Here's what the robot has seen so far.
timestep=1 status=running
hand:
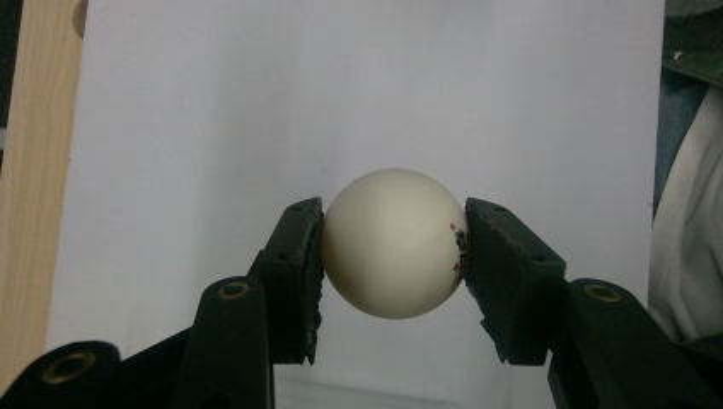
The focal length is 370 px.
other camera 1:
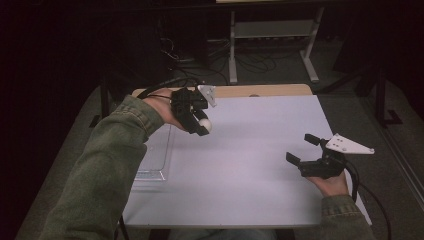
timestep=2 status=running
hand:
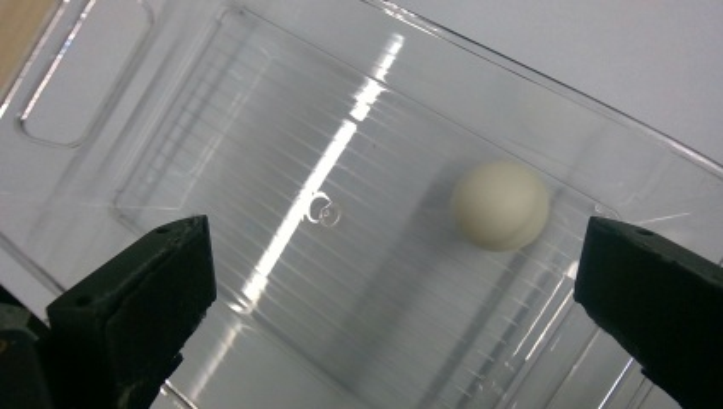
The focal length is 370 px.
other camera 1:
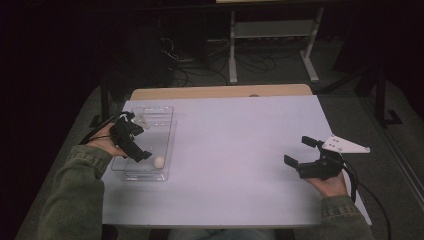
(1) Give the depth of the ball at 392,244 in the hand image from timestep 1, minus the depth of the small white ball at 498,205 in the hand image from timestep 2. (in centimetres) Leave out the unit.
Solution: -11.1
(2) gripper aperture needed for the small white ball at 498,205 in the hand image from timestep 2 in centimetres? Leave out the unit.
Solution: 4.7
